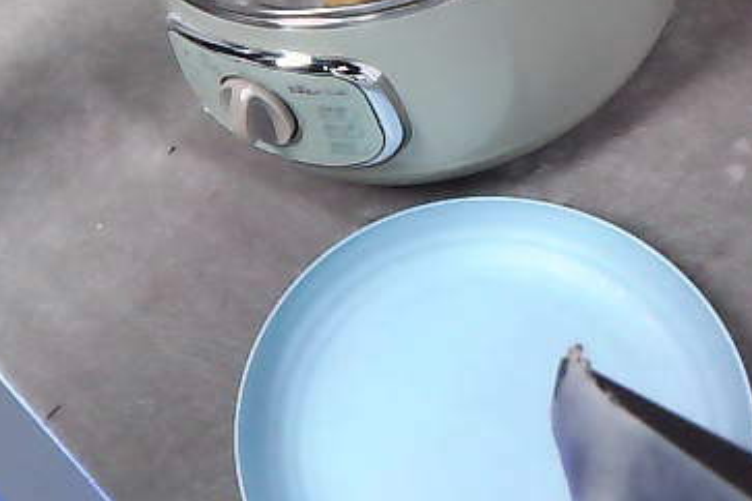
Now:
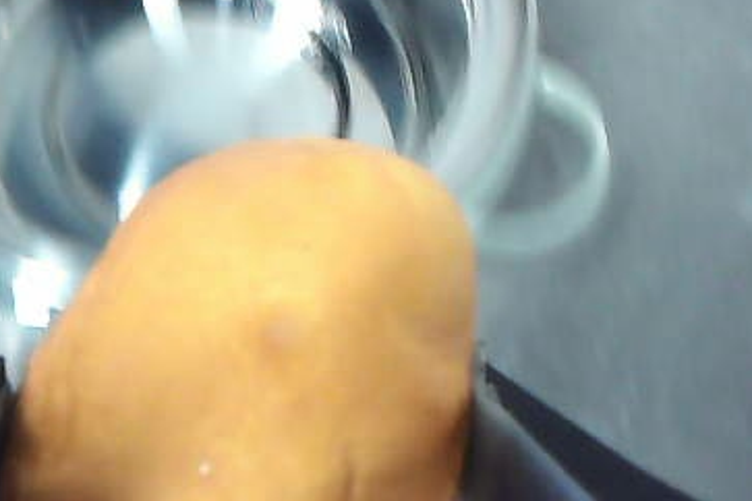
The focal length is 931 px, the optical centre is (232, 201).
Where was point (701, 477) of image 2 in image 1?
out of view
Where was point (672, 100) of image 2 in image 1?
out of view
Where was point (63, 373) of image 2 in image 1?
moved
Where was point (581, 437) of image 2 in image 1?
on the gripper
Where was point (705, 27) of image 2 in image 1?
out of view
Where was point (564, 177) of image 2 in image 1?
out of view
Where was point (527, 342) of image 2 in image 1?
out of view
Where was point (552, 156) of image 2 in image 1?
out of view
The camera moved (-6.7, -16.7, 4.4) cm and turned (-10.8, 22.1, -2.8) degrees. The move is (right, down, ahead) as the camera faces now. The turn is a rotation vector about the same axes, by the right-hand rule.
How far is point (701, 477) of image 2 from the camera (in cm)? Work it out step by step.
In image 1: out of view, so can't triangulate
Depth: about 39.5 cm
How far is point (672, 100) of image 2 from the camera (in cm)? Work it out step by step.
In image 1: out of view, so can't triangulate
Depth: about 45.7 cm
